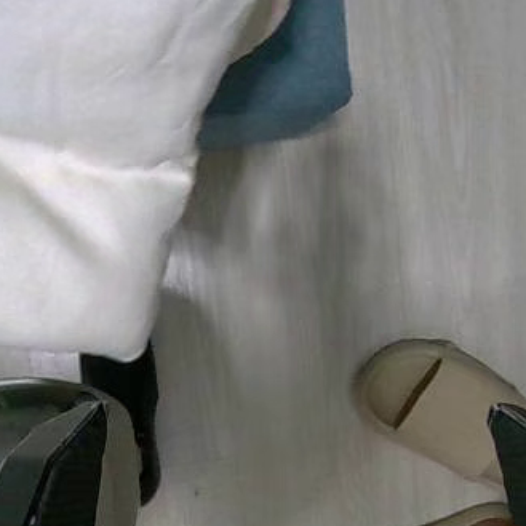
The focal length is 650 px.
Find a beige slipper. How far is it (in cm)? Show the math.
Pixel: (426, 394)
Edge pixels: (417, 451), (467, 356)
Size in pixels = sqrt((467 - 417)^2 + (451 - 356)^2) = 107 px
Real size: about 10.2 cm
Distance from the camera = focal length * real size / size in pixels = 650 * 10.2 / 107 = 62.0 cm
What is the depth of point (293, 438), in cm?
63.3
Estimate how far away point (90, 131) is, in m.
0.20
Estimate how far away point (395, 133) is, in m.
0.62
